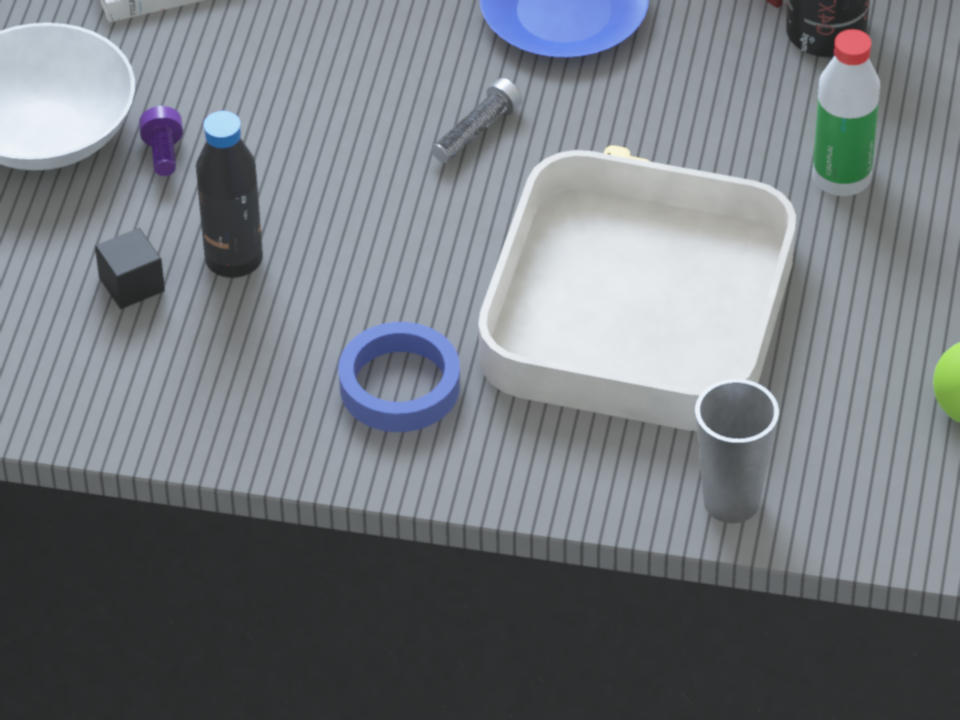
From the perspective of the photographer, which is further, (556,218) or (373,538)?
(373,538)

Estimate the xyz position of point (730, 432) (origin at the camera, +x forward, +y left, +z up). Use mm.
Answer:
(3087, -201, -58)

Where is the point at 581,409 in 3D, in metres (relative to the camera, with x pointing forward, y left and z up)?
(3.180, -0.084, -0.041)

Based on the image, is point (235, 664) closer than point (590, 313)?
No

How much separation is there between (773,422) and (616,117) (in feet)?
1.570

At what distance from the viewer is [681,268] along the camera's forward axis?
3.279 m

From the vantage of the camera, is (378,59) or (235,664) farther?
(235,664)

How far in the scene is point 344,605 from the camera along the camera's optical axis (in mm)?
4085

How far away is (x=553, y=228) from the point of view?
331.1cm

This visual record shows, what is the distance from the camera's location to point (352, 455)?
3.151 m

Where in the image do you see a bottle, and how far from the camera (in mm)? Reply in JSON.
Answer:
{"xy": [846, 118], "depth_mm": 3265}

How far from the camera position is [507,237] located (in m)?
3.247

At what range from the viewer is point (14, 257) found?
10.830 ft

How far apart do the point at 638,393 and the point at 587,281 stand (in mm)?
161

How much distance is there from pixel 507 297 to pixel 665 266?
13.9 cm

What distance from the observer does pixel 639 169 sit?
3305mm

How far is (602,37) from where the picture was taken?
11.337 feet

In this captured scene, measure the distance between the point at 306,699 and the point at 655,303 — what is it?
2.999ft

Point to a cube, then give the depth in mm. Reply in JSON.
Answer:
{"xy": [130, 268], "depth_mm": 3233}
